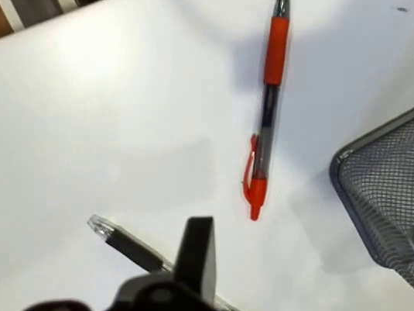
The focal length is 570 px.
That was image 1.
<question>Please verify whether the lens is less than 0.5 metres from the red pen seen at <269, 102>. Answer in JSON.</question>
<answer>{"value": true}</answer>
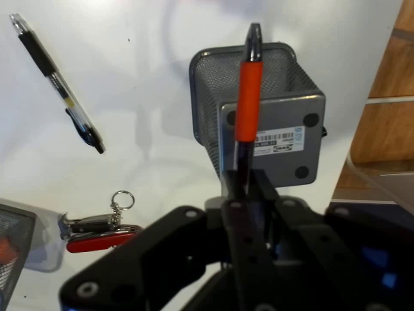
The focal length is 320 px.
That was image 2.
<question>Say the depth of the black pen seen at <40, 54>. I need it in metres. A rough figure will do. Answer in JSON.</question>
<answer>{"value_m": 0.27}</answer>
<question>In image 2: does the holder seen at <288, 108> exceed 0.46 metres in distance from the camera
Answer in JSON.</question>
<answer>{"value": false}</answer>
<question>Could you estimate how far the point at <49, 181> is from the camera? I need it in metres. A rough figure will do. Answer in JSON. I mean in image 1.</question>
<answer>{"value_m": 0.36}</answer>
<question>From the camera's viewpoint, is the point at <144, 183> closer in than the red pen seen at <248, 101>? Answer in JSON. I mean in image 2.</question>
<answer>{"value": false}</answer>
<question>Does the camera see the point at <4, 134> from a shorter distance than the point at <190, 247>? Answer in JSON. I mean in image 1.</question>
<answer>{"value": false}</answer>
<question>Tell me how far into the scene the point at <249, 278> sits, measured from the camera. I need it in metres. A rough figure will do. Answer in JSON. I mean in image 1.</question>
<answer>{"value_m": 0.38}</answer>
